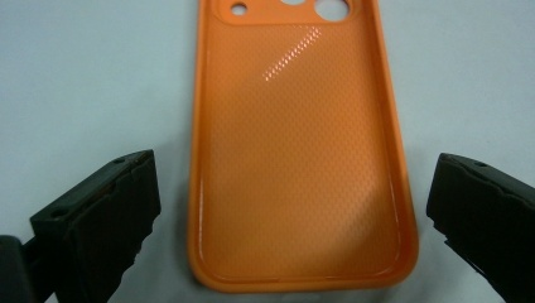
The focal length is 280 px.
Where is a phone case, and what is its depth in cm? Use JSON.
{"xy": [302, 157], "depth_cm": 10.5}
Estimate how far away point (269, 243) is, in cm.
9.6
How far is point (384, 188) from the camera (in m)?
0.102
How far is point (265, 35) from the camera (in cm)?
12.1
